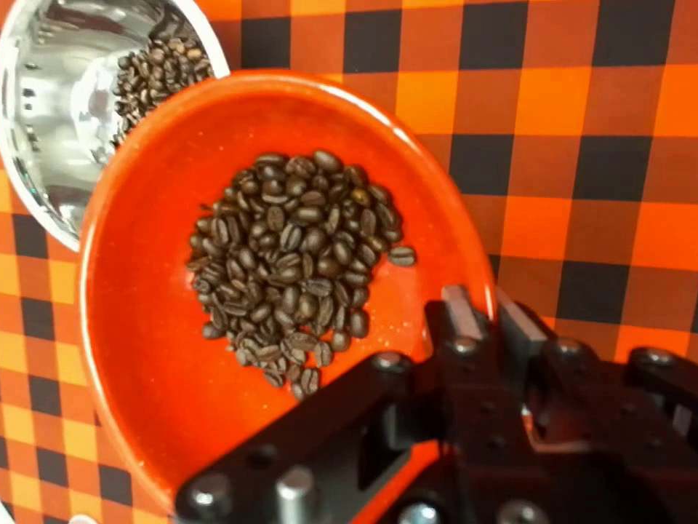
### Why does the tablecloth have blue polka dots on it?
It doesn't have polka dots; the cloth has an orange and black checked pattern.

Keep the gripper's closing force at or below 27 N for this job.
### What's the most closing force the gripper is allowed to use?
27 N

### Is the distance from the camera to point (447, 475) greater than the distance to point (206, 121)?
no

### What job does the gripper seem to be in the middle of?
It seems to be handling or transferring coffee beans between two bowls.

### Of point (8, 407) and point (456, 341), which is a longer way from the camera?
point (8, 407)

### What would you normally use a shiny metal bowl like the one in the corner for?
It's normally used for holding or mixing food ingredients.

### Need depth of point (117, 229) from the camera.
18.9 cm

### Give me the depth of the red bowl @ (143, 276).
20.7 cm

